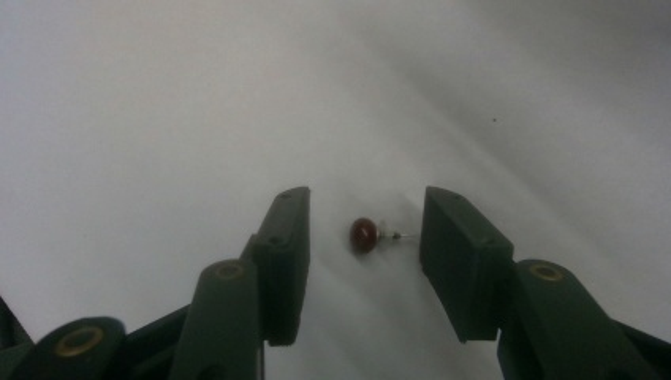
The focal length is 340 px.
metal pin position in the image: <364, 235>
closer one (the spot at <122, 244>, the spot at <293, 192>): spot at <293, 192>
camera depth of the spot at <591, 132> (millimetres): 118
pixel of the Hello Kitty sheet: Not in view.
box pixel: Not in frame.
